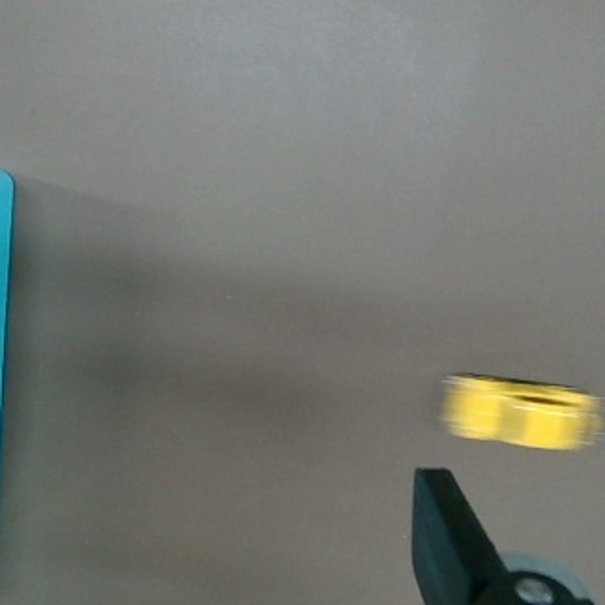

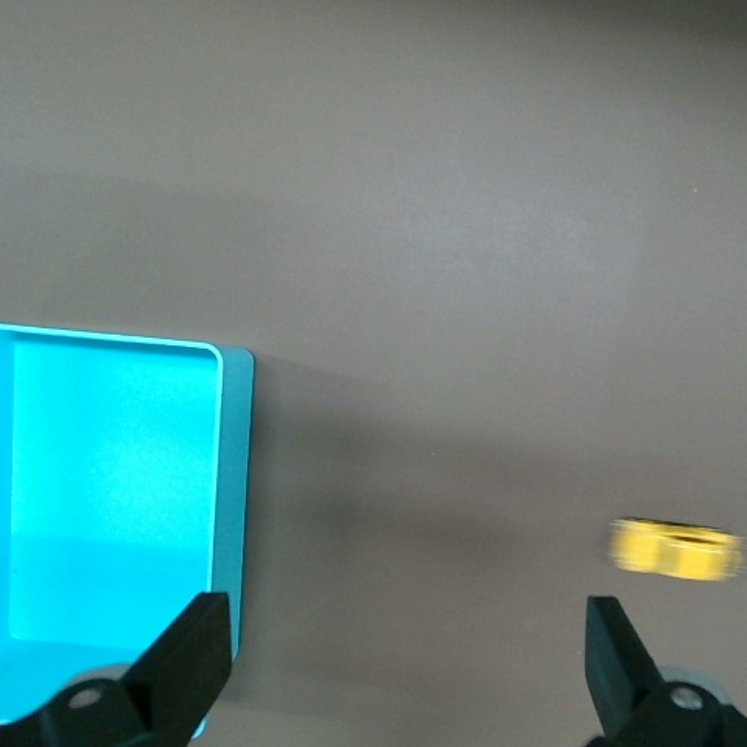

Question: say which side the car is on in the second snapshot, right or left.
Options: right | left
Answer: right

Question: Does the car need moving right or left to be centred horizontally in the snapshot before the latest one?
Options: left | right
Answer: left

